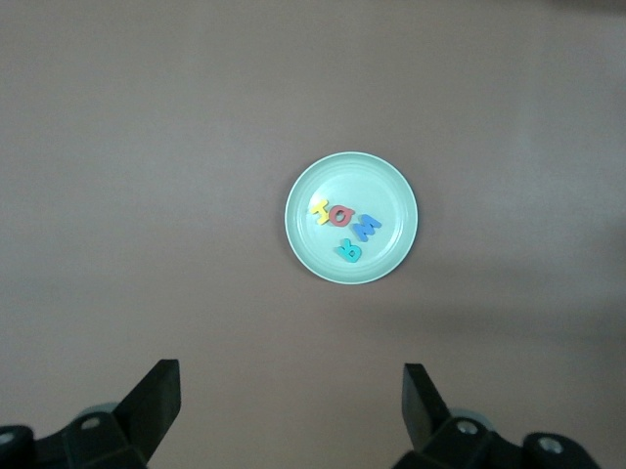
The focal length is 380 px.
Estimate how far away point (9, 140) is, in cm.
60.7
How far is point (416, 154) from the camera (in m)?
0.587
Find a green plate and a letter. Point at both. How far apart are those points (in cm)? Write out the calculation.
Green plate: pixel (357, 181), depth ≈ 58.7 cm
Letter: pixel (364, 230), depth ≈ 58.6 cm
Difference across the image ≈ 7.6 cm
Depth difference = 58.7 − 58.6 = 0.1 cm
Distance = √(difference across the image² + depth difference²) = √(7.6² + 0.1²) = 7.6 cm
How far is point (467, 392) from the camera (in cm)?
60.6
